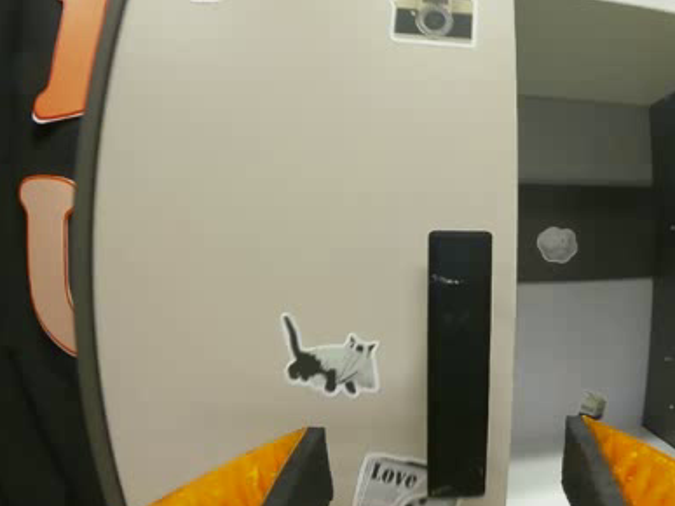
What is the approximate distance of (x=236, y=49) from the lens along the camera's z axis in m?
0.284

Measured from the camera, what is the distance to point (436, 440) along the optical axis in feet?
0.822

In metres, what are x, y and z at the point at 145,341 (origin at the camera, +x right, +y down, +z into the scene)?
(-0.110, 0.058, 0.301)

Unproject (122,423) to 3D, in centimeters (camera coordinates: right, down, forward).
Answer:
(-13.3, 11.8, 30.6)

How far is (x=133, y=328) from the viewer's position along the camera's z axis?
302mm

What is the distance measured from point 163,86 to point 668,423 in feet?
1.929

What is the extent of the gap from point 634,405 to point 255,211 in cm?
52.9

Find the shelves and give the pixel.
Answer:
(616, 39)

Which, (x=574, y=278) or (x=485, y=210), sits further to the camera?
(x=574, y=278)

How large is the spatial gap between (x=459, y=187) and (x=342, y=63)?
95mm

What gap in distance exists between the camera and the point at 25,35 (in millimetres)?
864

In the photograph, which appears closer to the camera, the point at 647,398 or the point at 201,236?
the point at 201,236

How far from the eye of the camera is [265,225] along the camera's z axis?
0.288 m

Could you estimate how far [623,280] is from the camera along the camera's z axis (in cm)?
55.7

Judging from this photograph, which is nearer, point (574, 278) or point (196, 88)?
point (196, 88)

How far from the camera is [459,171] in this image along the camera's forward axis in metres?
0.261

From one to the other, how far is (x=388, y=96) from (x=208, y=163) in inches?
4.09

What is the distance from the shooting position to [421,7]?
258mm
